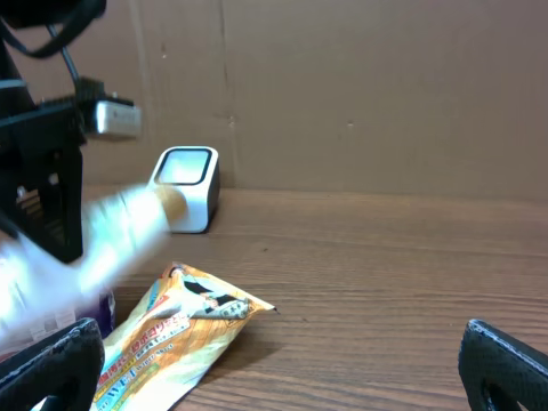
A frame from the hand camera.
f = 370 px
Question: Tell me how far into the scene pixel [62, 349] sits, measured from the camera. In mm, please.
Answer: Somewhere near 79 millimeters.

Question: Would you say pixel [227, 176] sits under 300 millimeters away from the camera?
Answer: No

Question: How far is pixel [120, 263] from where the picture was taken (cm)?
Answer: Around 28.6 centimeters.

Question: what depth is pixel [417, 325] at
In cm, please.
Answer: It's about 34.6 centimeters away.

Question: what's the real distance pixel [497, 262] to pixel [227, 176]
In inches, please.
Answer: It's about 16.8 inches.

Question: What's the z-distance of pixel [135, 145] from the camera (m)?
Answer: 0.655 meters or so.

